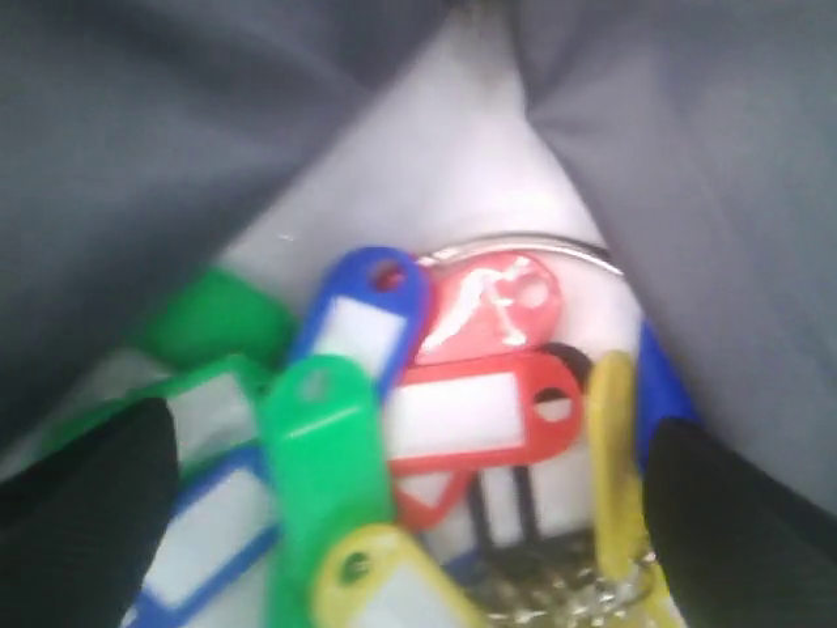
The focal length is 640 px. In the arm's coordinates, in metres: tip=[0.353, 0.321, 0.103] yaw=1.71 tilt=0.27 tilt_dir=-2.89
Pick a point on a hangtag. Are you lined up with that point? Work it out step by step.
Hangtag: at (368, 317)
Going straight down, the gripper lands at: (414, 438)
Gap right in the picture ~ -0.010 m
Gap up in the picture ~ 0.025 m
Picture right, in the arm's axes = (cos(yaw), sin(yaw)) = (cos(1.71), sin(1.71)) = (-0.139, 0.990)
Picture up, in the arm's axes = (-sin(yaw), cos(yaw)) = (-0.990, -0.139)
Move = gap right * picture right + gap up * picture up = -0.010 * (-0.139, 0.990) + 0.025 * (-0.990, -0.139) = (-0.023, -0.013) m
New position = tip + move = (0.353, 0.321) + (-0.023, -0.013) = (0.330, 0.308) m
Distance to move = sqrt((-0.023)**2 + (-0.013)**2) = 0.026 m
Lined up (within 0.02 m)? 0.026 >= 0.02, so no
